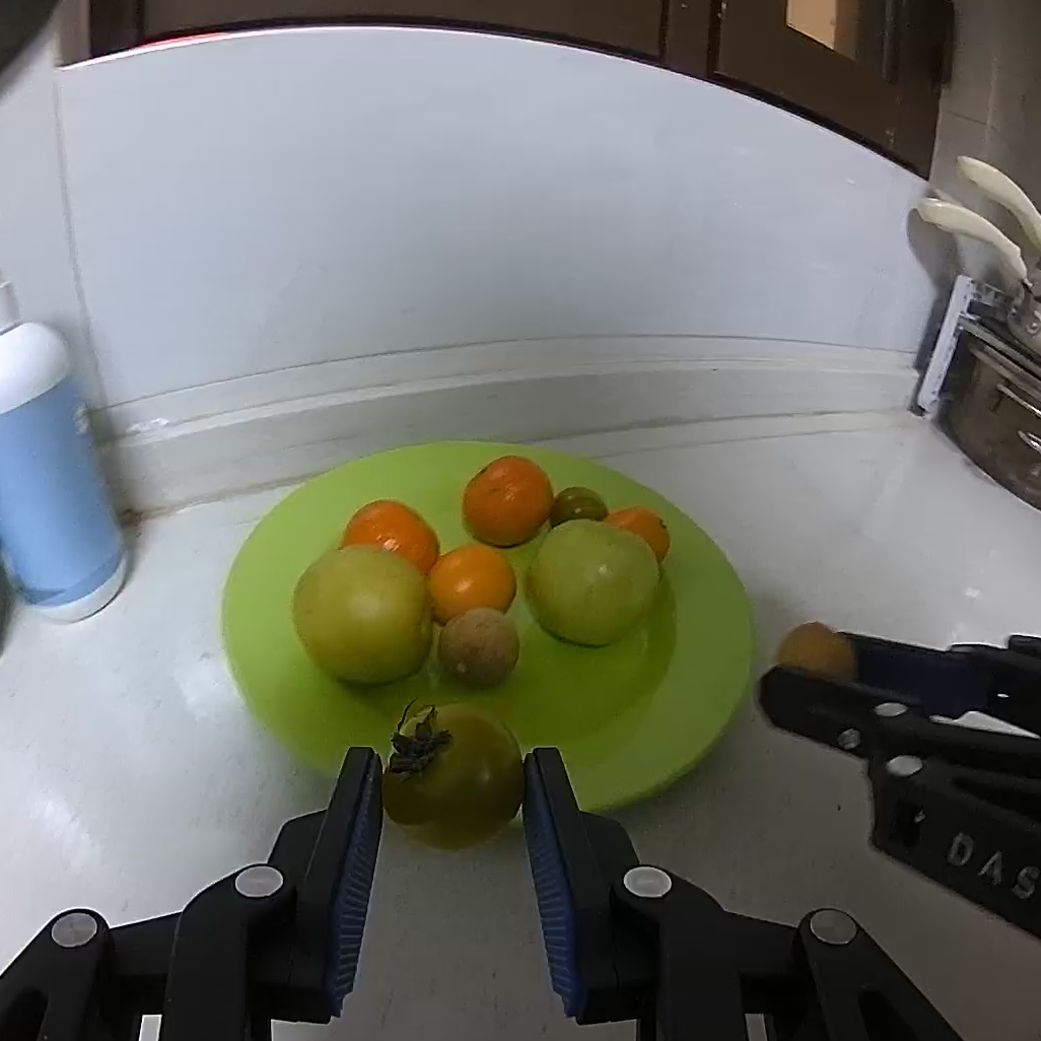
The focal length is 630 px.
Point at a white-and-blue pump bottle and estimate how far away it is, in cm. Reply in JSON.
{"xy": [10, 401], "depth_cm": 17.9}
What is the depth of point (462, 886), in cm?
18.1
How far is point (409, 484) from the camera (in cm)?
31.3
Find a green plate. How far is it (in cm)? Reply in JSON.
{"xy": [636, 712], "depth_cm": 21.8}
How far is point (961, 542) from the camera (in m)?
0.34
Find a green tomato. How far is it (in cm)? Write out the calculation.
Position in the image: (591, 579)
Opposite edges: (563, 640), (617, 527)
Size in the image = √((617 − 563)² + (640 − 527)²) = 125 px
Physical size ≈ 4.8 cm
Distance from the camera = focal length × physical size / size in the image = 630 × 4.8 / 125 = 24.2 cm
